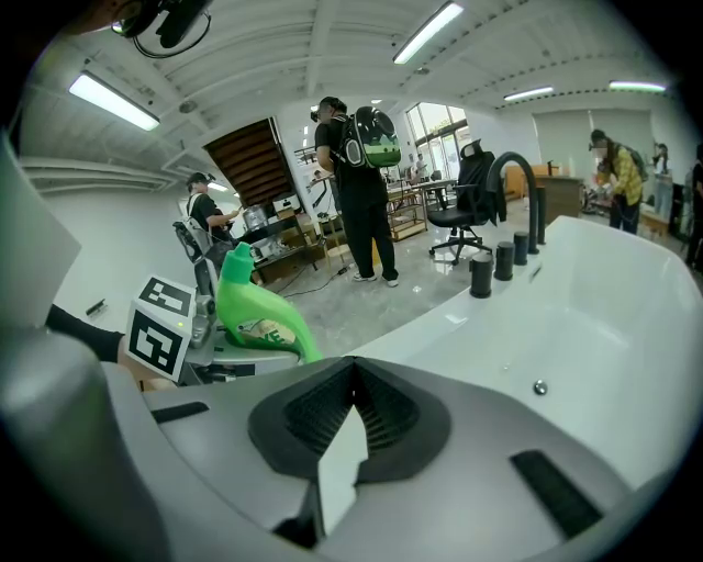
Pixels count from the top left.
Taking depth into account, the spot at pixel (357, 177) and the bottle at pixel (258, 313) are 1191 millimeters apart.
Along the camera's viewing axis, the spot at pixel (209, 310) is 153 millimeters out.
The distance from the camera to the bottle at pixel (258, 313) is 163 millimeters.
